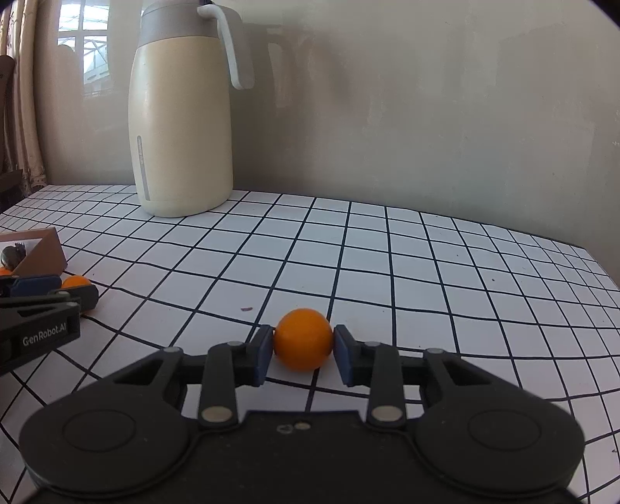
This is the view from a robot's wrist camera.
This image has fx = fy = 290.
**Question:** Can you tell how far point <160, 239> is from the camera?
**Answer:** 28.5 centimetres

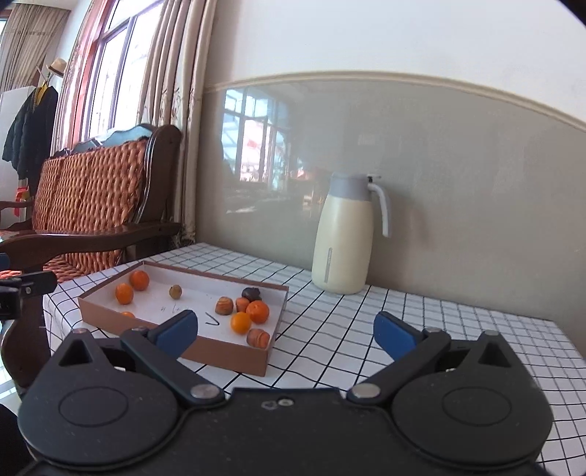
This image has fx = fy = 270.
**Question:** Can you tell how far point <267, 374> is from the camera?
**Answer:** 33.6 centimetres

